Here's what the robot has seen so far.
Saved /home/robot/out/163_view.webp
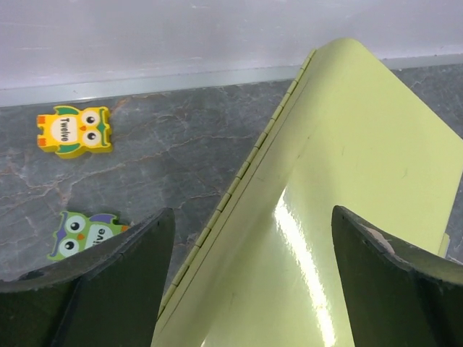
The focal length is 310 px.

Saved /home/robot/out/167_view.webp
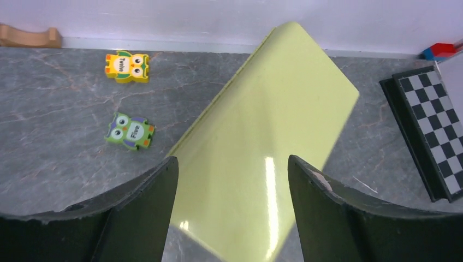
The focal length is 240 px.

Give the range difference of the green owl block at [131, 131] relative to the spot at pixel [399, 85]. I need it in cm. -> -17.7
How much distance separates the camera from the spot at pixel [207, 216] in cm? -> 21.8
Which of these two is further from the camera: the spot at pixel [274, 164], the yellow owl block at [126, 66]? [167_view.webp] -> yellow owl block at [126, 66]
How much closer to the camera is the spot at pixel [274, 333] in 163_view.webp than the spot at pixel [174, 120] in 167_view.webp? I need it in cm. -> 26.5
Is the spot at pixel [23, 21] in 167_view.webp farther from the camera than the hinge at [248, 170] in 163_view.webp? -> Yes
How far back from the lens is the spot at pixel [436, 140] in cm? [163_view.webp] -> 22.3
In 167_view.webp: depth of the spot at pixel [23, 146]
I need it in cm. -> 35.4
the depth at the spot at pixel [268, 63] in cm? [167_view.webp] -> 27.3
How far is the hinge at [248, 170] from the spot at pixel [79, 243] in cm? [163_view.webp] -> 21.4
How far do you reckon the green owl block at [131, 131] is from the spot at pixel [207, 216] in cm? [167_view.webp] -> 23.4
